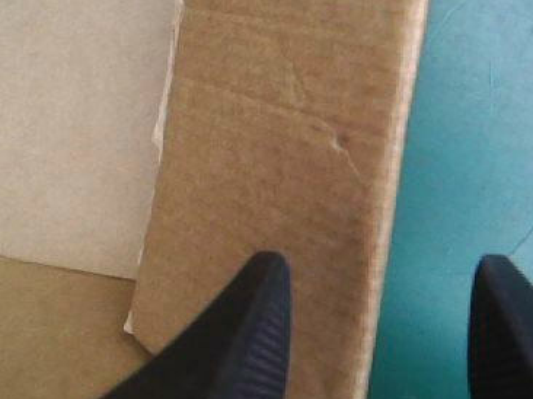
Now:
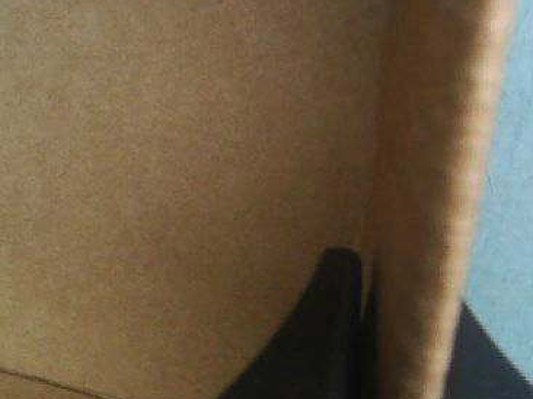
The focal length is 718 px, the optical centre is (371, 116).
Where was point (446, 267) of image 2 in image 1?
moved
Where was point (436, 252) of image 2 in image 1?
moved
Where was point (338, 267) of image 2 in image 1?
on the gripper
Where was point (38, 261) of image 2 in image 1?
out of view
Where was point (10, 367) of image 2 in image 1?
out of view
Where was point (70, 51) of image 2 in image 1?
out of view
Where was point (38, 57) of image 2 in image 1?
out of view
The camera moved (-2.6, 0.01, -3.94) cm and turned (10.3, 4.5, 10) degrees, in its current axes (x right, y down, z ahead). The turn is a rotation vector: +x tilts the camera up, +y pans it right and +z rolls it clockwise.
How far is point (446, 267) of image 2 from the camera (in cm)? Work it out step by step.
In image 1: it moved, so can't triangulate
Depth by eye ≈ 7.8 cm
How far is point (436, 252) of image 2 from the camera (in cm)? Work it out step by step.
In image 1: it moved, so can't triangulate
Depth by eye ≈ 7.8 cm
